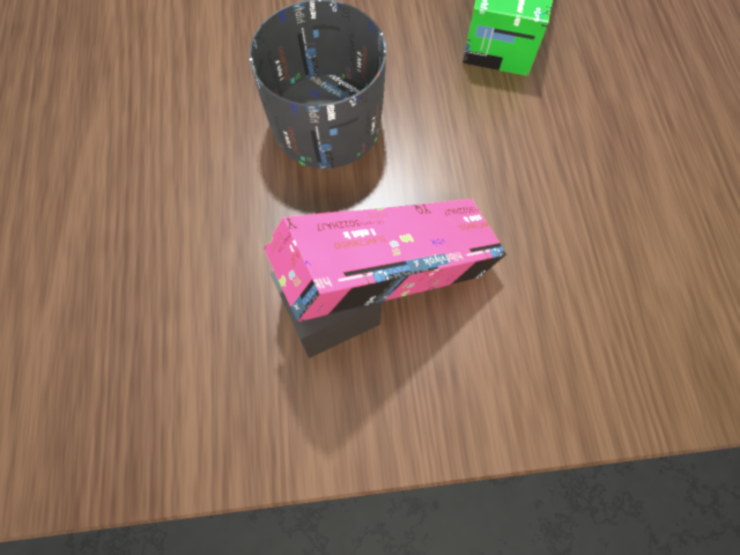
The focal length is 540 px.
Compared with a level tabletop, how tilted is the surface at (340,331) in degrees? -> 90
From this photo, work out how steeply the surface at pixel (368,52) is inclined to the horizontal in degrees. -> 89
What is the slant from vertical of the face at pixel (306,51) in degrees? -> 2
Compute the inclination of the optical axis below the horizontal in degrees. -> 69
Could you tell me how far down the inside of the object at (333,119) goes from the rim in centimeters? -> 6
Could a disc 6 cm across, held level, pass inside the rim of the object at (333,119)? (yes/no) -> Yes
